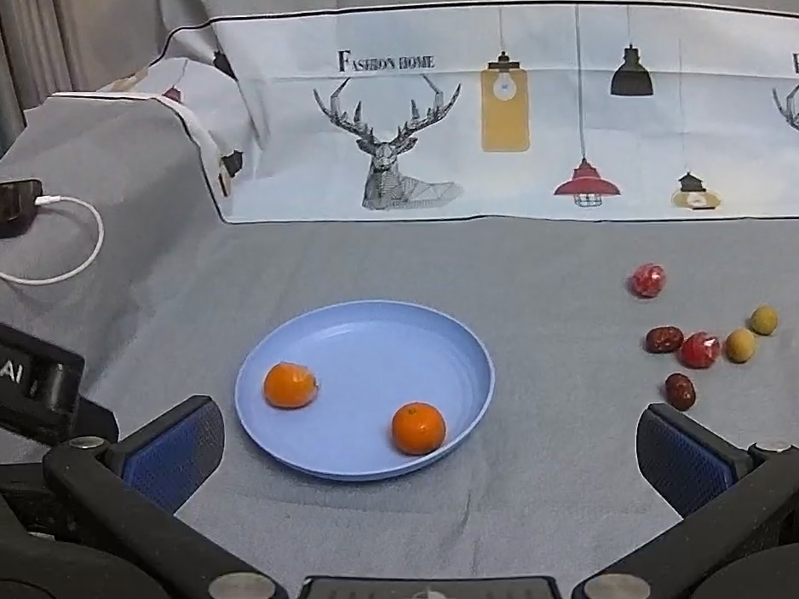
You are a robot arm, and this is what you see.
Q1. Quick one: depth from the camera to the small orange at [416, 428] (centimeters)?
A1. 43.1 centimeters

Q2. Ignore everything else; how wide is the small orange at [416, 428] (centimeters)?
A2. 3.8 centimeters

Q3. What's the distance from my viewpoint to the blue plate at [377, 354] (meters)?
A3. 0.530 meters

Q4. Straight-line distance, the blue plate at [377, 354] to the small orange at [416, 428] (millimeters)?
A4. 111 millimeters

